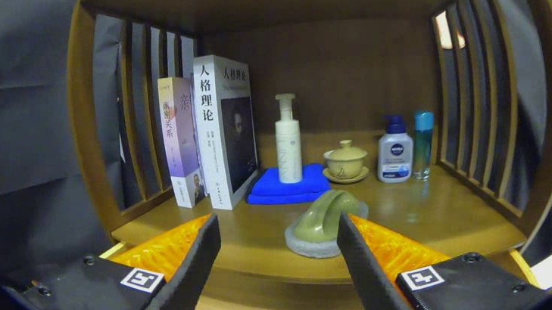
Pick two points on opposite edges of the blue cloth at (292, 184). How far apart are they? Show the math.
Real size: about 12.5 cm
Endpoints: (252, 189), (328, 181)
Size in pixels = sqrt((328 - 252)^2 + (189 - 181)^2) = 76 px
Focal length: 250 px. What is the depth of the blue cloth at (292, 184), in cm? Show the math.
Depth = focal length * real size / size in pixels = 250 * 12.5 / 76 = 41.1 cm
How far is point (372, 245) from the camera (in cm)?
10.1
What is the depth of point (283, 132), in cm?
43.2
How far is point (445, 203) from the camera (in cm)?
29.5
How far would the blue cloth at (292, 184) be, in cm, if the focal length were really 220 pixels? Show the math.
Depth = focal length * real size / size in pixels = 220 * 12.5 / 76 = 36.2 cm
